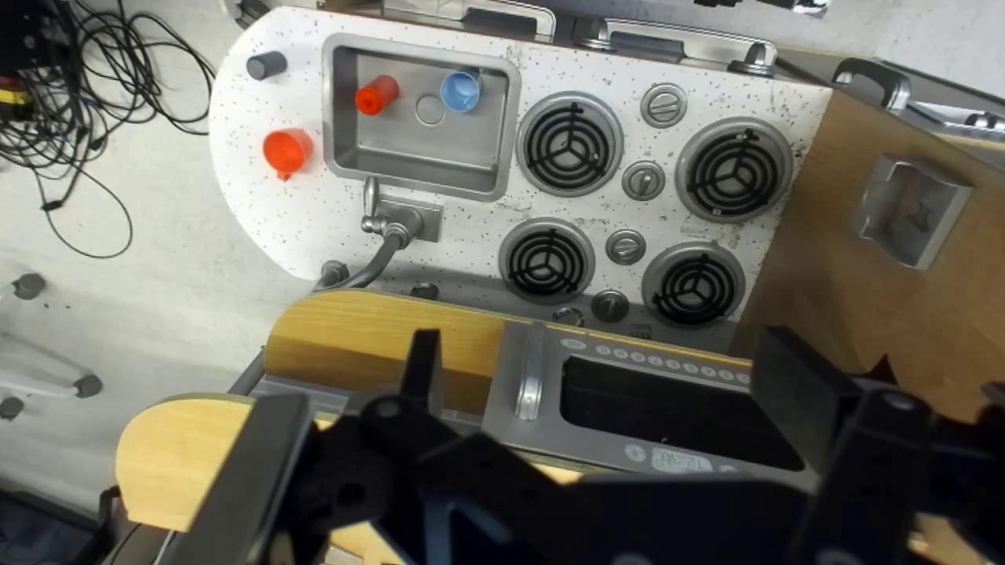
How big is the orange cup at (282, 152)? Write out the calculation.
Physical size ~ 5.9 cm
Edge pixels: (269, 163), (306, 134)
Apparent size = sqrt((306 - 269)**2 + (163 - 134)**2) = 47 px
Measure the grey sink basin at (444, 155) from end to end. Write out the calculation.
Physical size ~ 24.6 cm
Edge pixels: (323, 103), (515, 133)
Apparent size = sqrt((515 - 323)**2 + (133 - 103)**2) = 194 px
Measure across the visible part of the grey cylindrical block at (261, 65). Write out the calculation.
Physical size ~ 4.6 cm
Edge pixels: (247, 71), (284, 58)
Apparent size = sqrt((284 - 247)**2 + (71 - 58)**2) = 39 px
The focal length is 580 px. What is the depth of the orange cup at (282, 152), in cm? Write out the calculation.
Depth = focal length * physical size / apparent size = 580 * 5.9 / 47 = 72.8 cm
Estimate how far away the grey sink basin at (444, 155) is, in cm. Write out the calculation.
Depth = focal length * physical size / apparent size = 580 * 24.6 / 194 = 73.5 cm
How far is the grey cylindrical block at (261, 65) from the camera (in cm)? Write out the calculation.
Depth = focal length * physical size / apparent size = 580 * 4.6 / 39 = 68.4 cm
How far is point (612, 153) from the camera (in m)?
0.68
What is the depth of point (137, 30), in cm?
131.7
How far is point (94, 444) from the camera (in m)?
2.00
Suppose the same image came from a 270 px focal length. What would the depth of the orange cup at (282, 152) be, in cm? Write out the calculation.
Depth = focal length * physical size / apparent size = 270 * 5.9 / 47 = 33.9 cm
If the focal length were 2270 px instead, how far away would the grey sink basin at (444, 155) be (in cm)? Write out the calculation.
Depth = focal length * physical size / apparent size = 2270 * 24.6 / 194 = 287.8 cm
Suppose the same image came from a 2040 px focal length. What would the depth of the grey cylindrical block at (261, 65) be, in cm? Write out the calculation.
Depth = focal length * physical size / apparent size = 2040 * 4.6 / 39 = 240.6 cm
